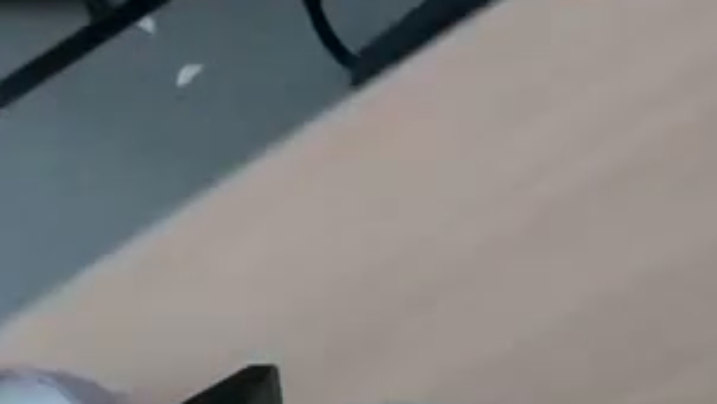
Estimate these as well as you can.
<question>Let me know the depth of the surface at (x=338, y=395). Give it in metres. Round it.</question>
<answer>0.17 m from the camera.</answer>
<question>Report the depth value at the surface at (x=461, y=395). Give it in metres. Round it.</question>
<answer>The depth is 0.16 m.</answer>
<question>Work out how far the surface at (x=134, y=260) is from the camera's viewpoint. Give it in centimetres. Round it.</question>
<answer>Roughly 20 cm from the viewpoint.</answer>
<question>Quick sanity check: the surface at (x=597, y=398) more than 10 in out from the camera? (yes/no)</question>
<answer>No.</answer>
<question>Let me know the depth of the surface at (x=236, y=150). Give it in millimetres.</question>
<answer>1433 mm from the camera.</answer>
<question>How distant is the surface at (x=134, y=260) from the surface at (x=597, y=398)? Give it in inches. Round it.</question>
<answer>My estimate is 5 in.</answer>
